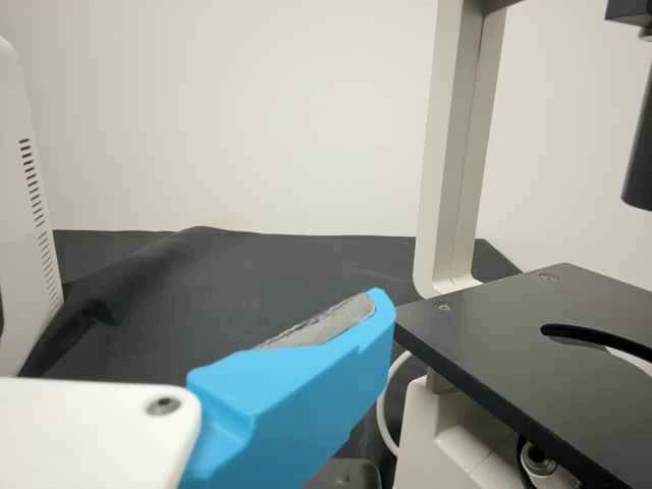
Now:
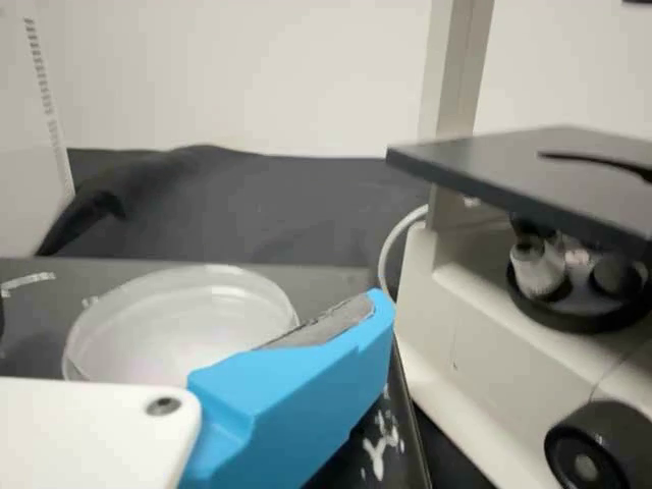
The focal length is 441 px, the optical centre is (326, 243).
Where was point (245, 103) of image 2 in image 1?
[240, 186]
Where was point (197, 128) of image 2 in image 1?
[193, 210]
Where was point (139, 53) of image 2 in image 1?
[136, 141]
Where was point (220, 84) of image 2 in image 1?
[216, 168]
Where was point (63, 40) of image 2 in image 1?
[61, 130]
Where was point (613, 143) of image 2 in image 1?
[619, 294]
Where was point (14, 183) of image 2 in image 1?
out of view
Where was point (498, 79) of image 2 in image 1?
[490, 161]
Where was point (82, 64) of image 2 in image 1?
[79, 152]
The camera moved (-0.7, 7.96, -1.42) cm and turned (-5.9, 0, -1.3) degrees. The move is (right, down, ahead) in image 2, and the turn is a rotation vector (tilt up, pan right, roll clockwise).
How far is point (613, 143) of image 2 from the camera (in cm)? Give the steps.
Same point in image 1: (619, 294)
Lens distortion: small
With the camera's turn undone = (619, 294) rotated by (5.9, 0, 1.3) degrees = (616, 255)
Disparity in y = 255 − 143 = 112 px
Pixels from centre = 255 − 243 = 12 px
Depth = (focal length × move down − pixels from centre × move ahead) / disparity = (441 × 7.96 − 12 × (-1.42)) / 112 = (3510.36 − (-17.04)) / 112 = 3527.4 / 112 = 31.5 cm
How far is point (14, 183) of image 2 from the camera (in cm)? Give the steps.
Same point in image 1: out of view, so can't triangulate
Estimated depth ≈ 48.8 cm
